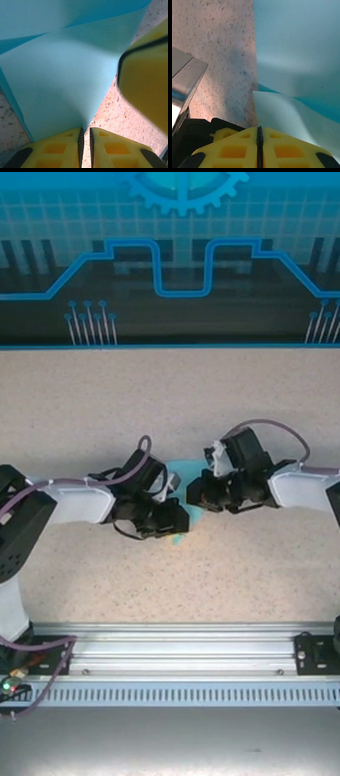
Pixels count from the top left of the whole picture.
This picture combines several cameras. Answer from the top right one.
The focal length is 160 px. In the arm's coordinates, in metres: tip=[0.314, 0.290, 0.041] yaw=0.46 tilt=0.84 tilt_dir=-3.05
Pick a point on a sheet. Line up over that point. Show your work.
Sheet: at (323, 36)
Spot straight below the gripper: (293, 117)
Error right in the image ≈ 0.019 m
Error up in the image ≈ 0.055 m
Image right, in the arm's axes = (cos(yaw), sin(yaw)) = (cos(0.46), sin(0.46)) = (0.896, 0.444)
Image up, in the arm's axes = (-sin(yaw), cos(yaw)) = (-0.444, 0.896)
Move = error right × image right + error up × image up = 0.019 × (0.896, 0.444) + 0.055 × (-0.444, 0.896) = (-0.007, 0.058) m
Goal = tip + move = (0.314, 0.290) + (-0.007, 0.058) = (0.307, 0.348) m
Distance to move = √((-0.007)² + 0.058²) = 0.058 m
Lined up already (within 0.02 m)? 0.058 ≥ 0.02, so no
